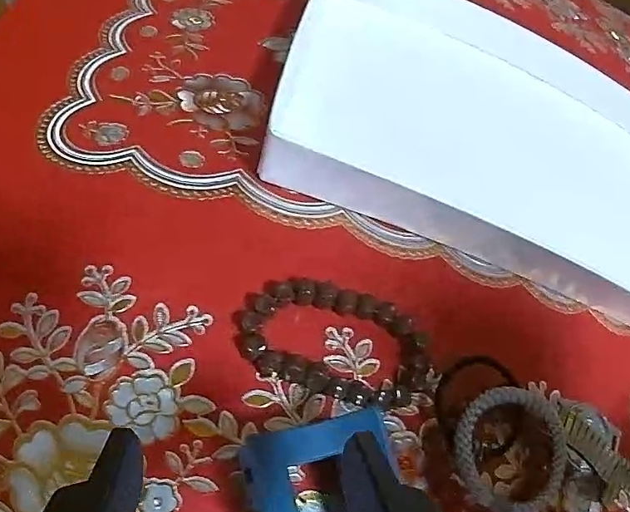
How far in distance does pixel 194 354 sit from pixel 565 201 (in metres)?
0.240

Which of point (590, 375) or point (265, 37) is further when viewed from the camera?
point (265, 37)

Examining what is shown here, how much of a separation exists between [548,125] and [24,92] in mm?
333

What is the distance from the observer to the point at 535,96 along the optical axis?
34.7 centimetres

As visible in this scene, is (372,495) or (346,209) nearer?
(372,495)

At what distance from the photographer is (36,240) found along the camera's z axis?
195 mm

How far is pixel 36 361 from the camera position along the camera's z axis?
170mm

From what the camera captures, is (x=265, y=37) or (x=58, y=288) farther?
(x=265, y=37)

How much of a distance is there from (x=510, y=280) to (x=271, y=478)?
0.164 m

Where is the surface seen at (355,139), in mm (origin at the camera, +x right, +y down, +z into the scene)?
(22, -62, 266)

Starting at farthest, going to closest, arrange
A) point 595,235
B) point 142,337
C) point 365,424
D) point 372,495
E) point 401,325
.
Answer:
point 595,235 > point 401,325 > point 142,337 > point 365,424 > point 372,495

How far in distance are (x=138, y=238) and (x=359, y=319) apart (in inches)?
3.93

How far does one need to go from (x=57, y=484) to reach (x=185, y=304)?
0.086 m

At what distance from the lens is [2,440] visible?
0.498 ft

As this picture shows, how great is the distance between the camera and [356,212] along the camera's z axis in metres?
0.244

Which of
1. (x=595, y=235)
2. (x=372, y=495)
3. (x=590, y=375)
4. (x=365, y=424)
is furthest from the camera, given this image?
(x=595, y=235)

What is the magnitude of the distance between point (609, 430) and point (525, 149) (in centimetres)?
17.8

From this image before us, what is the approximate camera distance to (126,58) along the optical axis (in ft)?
0.866

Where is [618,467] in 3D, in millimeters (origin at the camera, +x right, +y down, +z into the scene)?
(160, 99, 212)

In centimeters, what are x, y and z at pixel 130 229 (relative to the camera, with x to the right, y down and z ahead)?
(-7.8, -1.2, 20.9)

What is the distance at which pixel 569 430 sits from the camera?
204 millimetres

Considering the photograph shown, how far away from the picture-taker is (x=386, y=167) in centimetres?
26.1

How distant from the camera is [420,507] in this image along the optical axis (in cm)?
8.6
